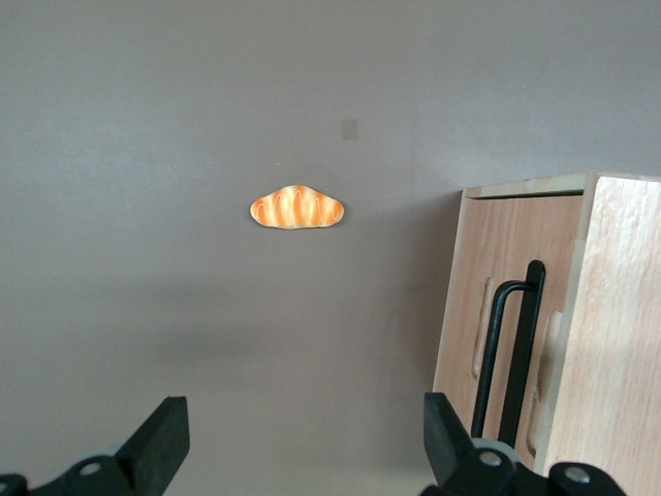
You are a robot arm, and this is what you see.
Q: If the end effector travels 40cm straight along where it's pointed, does it stop short of the black bar at pixel (517, 352)? Yes or no?
A: no
Q: hmm, the black bar at pixel (517, 352)... left of my hand or right?
A: The black bar at pixel (517, 352)? right.
